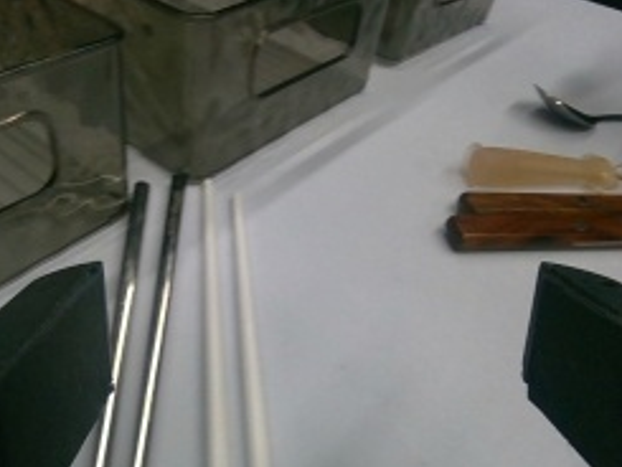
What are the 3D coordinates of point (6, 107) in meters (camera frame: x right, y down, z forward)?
(-0.089, -0.037, 0.155)

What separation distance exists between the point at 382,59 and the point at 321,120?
0.094 meters

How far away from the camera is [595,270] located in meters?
0.252

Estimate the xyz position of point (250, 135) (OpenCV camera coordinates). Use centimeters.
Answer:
(-2.9, -4.6, 26.1)

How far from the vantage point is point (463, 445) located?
177 mm

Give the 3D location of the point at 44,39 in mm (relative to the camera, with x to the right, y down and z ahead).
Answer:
(-104, -76, 209)

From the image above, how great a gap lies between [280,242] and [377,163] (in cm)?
8.2

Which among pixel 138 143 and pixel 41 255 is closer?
pixel 41 255

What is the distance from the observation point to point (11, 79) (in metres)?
0.152

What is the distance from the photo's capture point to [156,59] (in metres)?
0.216

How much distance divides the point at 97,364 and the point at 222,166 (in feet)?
0.561

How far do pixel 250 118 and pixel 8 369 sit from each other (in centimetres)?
20.2

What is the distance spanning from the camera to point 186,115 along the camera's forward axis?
22.3cm

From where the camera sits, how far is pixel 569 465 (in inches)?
7.04

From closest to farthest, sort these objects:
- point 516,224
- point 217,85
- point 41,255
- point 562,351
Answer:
point 562,351
point 41,255
point 217,85
point 516,224

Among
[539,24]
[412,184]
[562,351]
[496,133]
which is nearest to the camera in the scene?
[562,351]

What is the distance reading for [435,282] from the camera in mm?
229

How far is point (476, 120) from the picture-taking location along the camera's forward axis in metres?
0.336

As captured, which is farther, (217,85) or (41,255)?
(217,85)

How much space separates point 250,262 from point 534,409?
115 millimetres

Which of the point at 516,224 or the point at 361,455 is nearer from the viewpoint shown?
the point at 361,455

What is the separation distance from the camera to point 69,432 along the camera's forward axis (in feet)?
0.264

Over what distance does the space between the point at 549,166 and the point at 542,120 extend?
0.073 metres
